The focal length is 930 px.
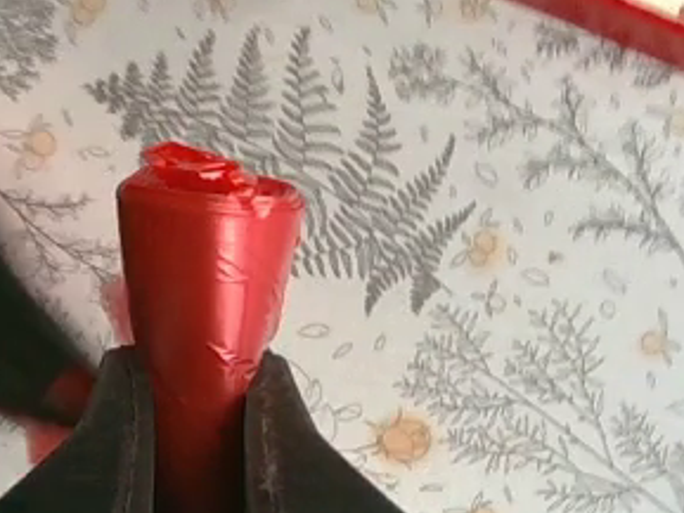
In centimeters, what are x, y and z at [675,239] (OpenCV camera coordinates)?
(13.2, -0.7, 39.1)

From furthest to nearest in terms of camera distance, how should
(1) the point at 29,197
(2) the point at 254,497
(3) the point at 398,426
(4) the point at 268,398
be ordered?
(3) the point at 398,426 → (1) the point at 29,197 → (4) the point at 268,398 → (2) the point at 254,497

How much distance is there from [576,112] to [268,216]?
11.27 inches

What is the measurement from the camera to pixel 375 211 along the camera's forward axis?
371 millimetres

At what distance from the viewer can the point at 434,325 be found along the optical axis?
374mm

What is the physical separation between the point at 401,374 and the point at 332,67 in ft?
0.406

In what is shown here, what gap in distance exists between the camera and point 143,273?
0.124 metres

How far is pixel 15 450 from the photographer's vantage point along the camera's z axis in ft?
1.133

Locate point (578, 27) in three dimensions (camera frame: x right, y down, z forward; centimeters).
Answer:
(9.3, -9.1, 38.4)

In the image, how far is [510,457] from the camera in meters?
0.378

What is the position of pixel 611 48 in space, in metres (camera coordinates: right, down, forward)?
(0.106, -0.083, 0.388)

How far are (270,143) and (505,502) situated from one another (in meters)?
0.169

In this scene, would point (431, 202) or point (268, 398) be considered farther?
point (431, 202)

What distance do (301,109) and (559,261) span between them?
4.67 inches

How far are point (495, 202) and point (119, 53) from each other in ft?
0.522

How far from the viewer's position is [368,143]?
14.60 inches

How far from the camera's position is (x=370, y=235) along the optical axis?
370 mm

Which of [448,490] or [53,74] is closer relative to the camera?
[53,74]

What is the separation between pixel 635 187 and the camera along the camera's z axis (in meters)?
0.389

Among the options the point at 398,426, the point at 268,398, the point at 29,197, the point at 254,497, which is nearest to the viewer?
the point at 254,497

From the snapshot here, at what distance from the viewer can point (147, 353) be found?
12.6 cm

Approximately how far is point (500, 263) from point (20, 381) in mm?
270

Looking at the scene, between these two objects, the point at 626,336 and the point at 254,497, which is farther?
the point at 626,336
